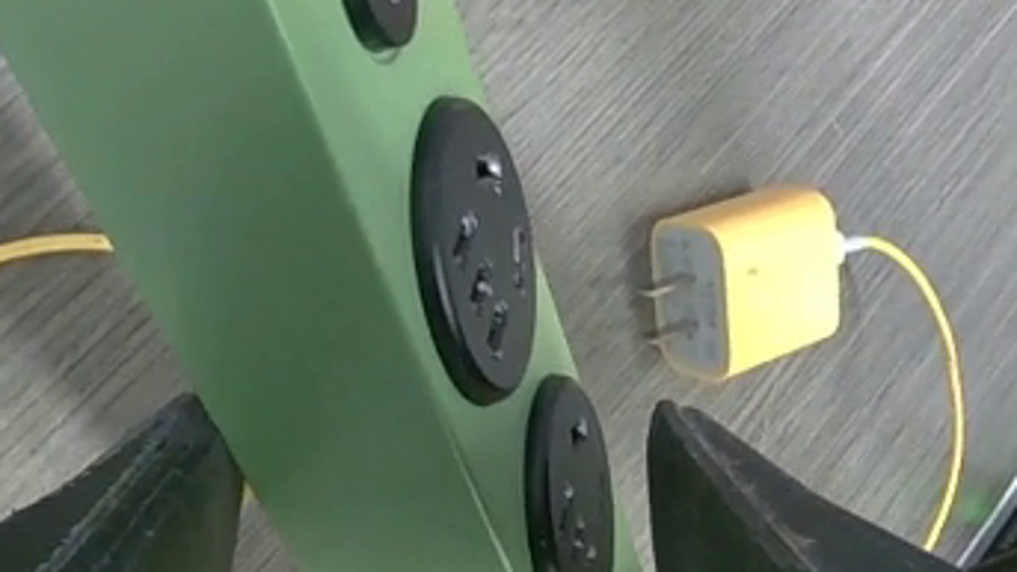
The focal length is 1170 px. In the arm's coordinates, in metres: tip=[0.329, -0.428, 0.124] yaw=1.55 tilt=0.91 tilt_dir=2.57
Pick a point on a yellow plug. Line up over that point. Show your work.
Yellow plug: at (745, 268)
Spot straight below the gripper: (441, 415)
Offset right in the image ≈ 0.141 m
Offset up in the image ≈ 0.001 m
Image right, in the arm's axes = (cos(yaw), sin(yaw)) = (cos(1.55), sin(1.55)) = (0.021, 1.000)
Image up, in the arm's axes = (-sin(yaw), cos(yaw)) = (-1.000, 0.021)
Move = offset right × image right + offset up × image up = 0.141 × (0.021, 1.000) + 0.001 × (-1.000, 0.021) = (0.002, 0.141) m
New position = tip + move = (0.329, -0.428) + (0.002, 0.141) = (0.331, -0.287) m
Distance to move = √(0.002² + 0.141²) = 0.141 m
Already lined up (within 0.02 m)? 0.141 ≥ 0.02, so no
